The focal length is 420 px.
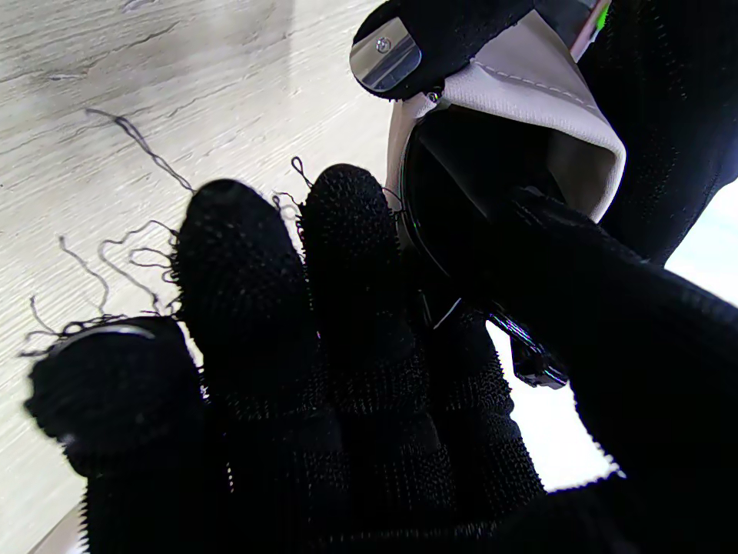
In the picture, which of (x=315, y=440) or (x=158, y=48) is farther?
(x=158, y=48)

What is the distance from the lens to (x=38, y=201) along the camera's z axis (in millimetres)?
199

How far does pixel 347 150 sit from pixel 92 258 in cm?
27.0

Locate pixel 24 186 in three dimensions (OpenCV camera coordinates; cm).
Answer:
(-14.9, -3.9, 19.0)

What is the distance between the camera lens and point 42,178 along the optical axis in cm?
19.5

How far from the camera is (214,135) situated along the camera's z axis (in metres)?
0.27

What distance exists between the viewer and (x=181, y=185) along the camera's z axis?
26.9 cm

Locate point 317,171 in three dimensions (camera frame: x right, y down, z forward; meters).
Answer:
(-0.049, -0.101, 0.410)

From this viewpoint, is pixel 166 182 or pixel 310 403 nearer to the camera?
pixel 310 403

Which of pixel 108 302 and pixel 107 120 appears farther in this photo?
pixel 108 302

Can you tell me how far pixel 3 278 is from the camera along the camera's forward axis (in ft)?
0.67

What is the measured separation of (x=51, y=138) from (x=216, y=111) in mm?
94

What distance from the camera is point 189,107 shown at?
9.47 inches

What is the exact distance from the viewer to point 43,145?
0.613 feet

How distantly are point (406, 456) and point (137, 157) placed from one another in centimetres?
21.8

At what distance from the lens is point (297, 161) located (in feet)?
1.21
